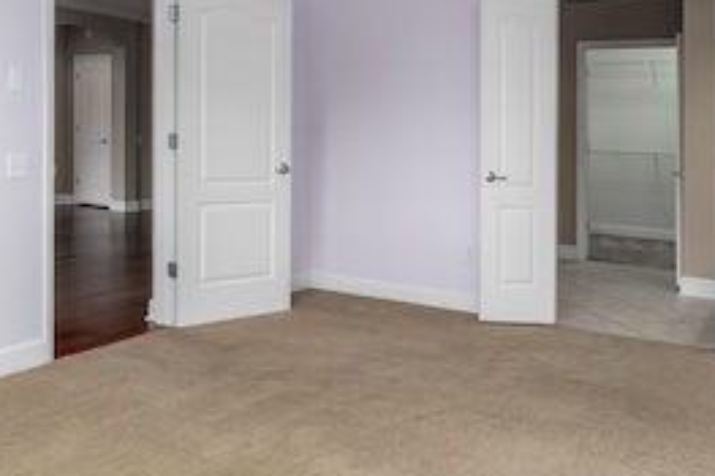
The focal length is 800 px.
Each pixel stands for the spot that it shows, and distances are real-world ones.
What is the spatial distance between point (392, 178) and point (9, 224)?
2.95 metres

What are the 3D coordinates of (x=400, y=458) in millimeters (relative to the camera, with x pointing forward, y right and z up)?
(3051, 142, -802)

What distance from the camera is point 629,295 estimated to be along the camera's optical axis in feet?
21.5

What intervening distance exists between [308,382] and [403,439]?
31.6 inches

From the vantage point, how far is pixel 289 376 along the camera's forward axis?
4.00 m

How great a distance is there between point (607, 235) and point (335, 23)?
17.9 ft

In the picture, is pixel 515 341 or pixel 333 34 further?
pixel 333 34

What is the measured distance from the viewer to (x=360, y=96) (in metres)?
6.01

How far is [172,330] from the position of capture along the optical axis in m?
4.78

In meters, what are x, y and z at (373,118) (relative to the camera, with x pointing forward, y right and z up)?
(5.98, 0.10, 0.91)

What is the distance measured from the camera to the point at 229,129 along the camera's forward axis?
5049mm

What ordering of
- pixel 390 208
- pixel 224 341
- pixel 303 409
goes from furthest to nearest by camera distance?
pixel 390 208, pixel 224 341, pixel 303 409

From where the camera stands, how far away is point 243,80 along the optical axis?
16.8ft

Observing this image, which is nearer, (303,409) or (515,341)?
(303,409)

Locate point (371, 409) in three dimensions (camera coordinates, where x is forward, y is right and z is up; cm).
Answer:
(359, 4, -74)

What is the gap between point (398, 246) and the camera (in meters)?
5.97

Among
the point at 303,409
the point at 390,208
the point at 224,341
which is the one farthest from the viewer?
the point at 390,208

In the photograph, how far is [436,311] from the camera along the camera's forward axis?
5.69 metres

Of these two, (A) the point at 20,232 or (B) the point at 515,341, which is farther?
(B) the point at 515,341

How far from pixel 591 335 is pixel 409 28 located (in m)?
2.44

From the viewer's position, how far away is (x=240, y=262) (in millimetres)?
5184

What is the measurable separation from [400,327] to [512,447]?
196cm

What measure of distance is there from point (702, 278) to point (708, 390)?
2771 millimetres
